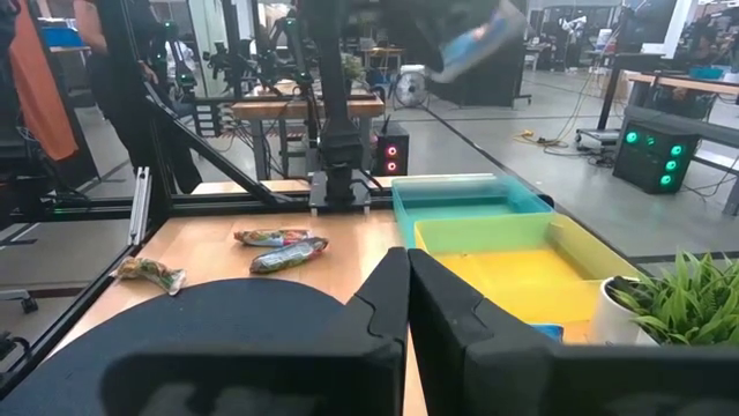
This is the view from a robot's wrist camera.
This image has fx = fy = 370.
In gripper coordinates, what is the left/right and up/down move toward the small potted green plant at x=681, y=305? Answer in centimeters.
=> right 26, down 14
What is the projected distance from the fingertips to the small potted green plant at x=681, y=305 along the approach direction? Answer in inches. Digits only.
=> 7
